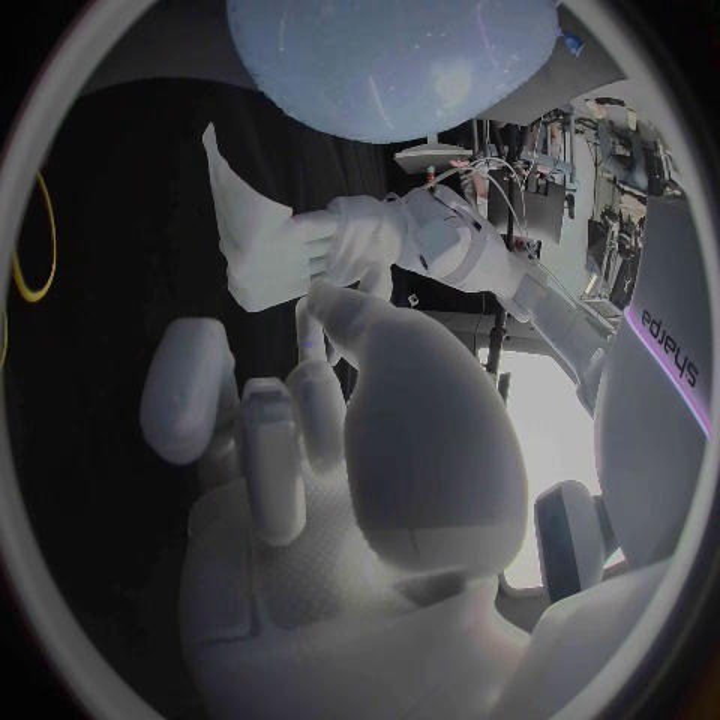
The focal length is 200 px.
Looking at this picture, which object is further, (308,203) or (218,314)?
(308,203)

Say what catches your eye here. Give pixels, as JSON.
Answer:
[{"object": "grey panel", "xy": [660, 375]}]

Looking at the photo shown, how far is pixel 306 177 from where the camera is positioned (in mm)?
803

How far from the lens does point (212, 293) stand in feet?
1.590

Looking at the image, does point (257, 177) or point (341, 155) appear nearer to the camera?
point (257, 177)

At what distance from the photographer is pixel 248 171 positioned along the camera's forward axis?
0.515 metres

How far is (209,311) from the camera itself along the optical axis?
0.483 metres

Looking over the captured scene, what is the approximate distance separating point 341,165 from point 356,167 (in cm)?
28.0

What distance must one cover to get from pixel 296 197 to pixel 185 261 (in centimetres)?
55.4

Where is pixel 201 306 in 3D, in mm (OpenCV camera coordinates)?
(-422, -117, 459)

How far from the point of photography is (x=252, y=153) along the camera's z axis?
20.11 inches

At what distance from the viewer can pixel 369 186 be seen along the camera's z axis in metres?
1.567

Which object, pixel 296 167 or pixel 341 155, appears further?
pixel 341 155

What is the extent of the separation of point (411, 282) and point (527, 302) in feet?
8.796

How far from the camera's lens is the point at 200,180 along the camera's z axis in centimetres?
37.4

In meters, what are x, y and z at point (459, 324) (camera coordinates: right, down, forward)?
(1.451, -0.380, 2.539)

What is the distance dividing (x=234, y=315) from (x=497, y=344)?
2.929ft

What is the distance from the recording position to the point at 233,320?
0.569 metres
